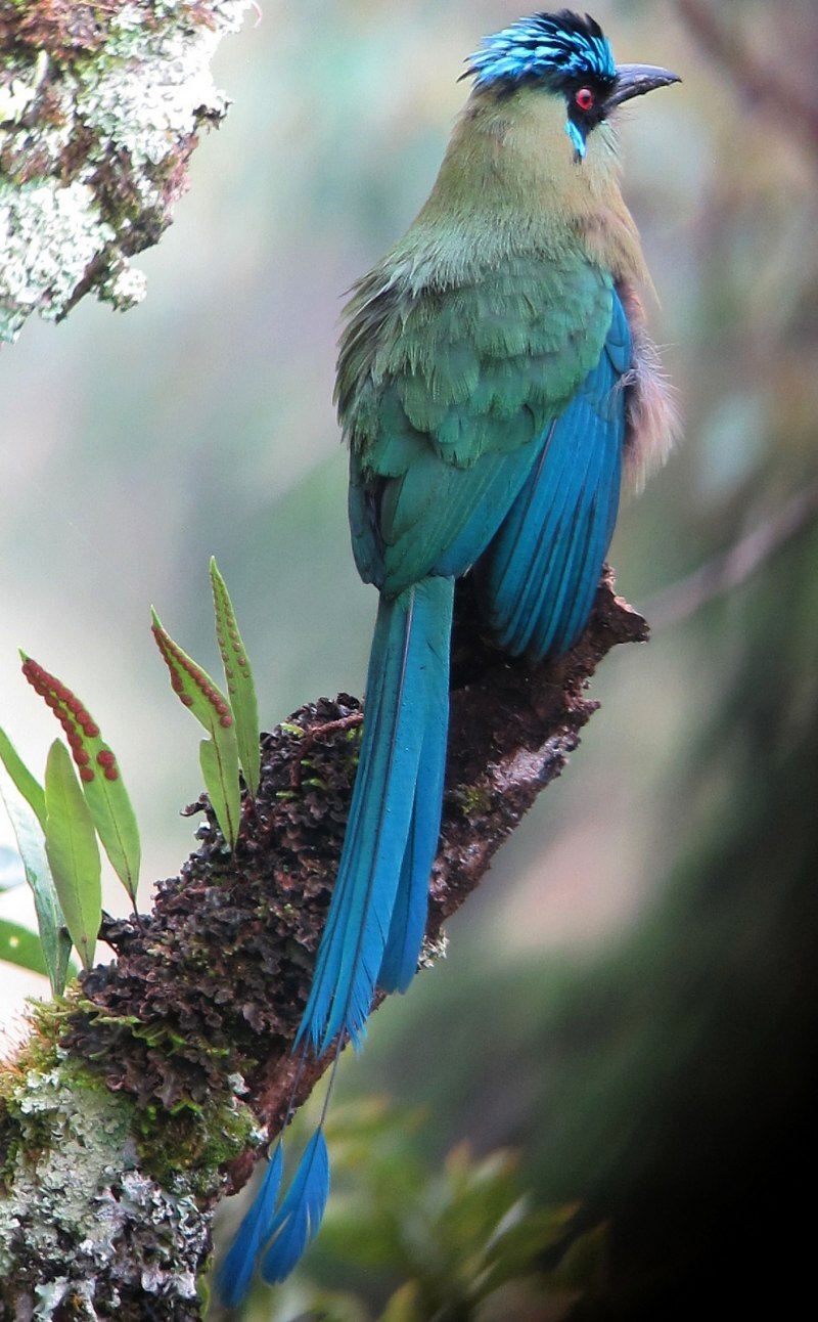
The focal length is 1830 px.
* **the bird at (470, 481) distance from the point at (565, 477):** 1.5 in
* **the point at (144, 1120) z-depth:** 22.5 in
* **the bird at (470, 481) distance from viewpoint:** 24.7 in
